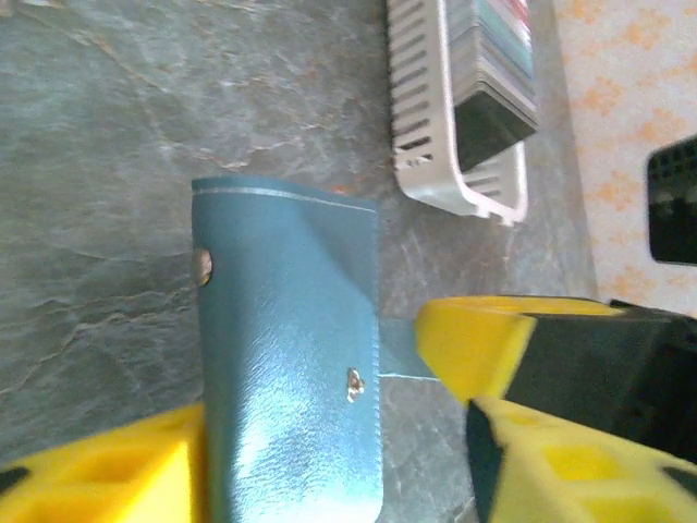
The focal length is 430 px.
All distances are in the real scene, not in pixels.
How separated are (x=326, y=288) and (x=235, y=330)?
23mm

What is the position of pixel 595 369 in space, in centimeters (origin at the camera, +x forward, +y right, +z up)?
(11.7, 6.9, -3.0)

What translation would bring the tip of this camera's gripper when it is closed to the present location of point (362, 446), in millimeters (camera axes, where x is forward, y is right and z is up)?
(1, 3, -6)

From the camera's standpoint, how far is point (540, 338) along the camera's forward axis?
0.120m

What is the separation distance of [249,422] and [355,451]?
0.031 meters

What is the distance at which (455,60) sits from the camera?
21.5 cm

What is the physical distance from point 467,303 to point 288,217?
0.281ft

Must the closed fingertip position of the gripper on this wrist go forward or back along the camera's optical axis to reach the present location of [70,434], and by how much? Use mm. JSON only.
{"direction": "forward", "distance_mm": 17}

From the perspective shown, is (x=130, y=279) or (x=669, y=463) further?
(x=130, y=279)

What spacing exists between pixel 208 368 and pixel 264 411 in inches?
0.48

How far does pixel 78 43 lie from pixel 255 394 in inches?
4.62

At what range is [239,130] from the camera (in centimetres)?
16.4

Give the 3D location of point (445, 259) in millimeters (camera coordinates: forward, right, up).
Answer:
(275, 66, 2)

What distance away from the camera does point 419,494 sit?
0.225 m

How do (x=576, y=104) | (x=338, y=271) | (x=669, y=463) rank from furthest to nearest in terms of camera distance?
(x=576, y=104)
(x=338, y=271)
(x=669, y=463)

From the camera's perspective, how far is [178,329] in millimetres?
137

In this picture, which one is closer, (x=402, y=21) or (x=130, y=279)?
(x=130, y=279)

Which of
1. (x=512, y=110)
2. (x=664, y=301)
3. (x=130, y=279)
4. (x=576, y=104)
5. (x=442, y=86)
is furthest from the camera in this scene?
(x=576, y=104)

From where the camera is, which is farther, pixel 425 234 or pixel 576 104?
pixel 576 104

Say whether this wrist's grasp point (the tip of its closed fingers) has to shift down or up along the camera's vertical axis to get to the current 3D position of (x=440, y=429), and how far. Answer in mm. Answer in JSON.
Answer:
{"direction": "down", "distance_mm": 62}

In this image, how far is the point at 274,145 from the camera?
0.579ft

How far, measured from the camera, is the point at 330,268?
0.092 m

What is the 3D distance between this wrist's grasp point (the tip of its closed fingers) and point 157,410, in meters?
0.068

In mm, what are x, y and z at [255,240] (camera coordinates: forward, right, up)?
(76, -16, 4)

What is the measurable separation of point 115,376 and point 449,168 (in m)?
0.165

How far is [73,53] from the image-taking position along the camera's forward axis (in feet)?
0.401

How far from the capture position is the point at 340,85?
0.700ft
